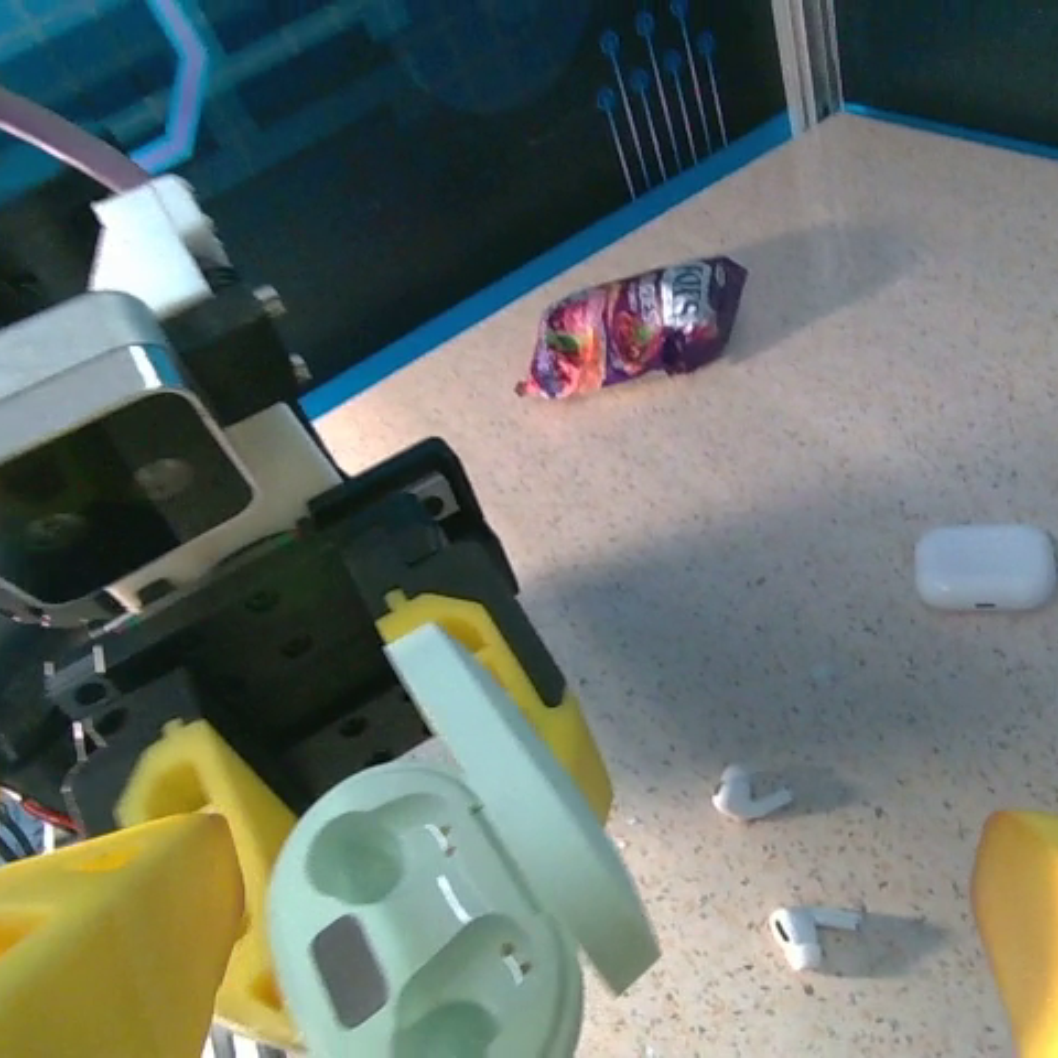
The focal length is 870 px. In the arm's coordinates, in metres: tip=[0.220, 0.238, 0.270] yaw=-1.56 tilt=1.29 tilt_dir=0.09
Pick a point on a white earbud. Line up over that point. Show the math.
White earbud: pixel (796, 926)
Going straight down, the gripper lands at: (628, 896)
Error right in the picture ≈ 0.004 m
Error up in the picture ≈ 0.088 m, ignoring height (the point only appears below the landing spot because of the viewpoint)
Picture right, in the arm's axes = (cos(yaw), sin(yaw)) = (cos(-1.56), sin(-1.56)) = (0.011, -1.000)
Picture up, in the arm's axes = (-sin(yaw), cos(yaw)) = (1.000, 0.011)
Move = error right * picture right + error up * picture up = 0.004 * (0.011, -1.000) + 0.088 * (1.000, 0.011) = (0.088, -0.003) m
New position = tip + move = (0.220, 0.238) + (0.088, -0.003) = (0.308, 0.235) m
Distance to move = sqrt(0.088^2 + (-0.003)^2) = 0.088 m
Lined up before moving (within 0.02 m)? 0.088 >= 0.02, so no
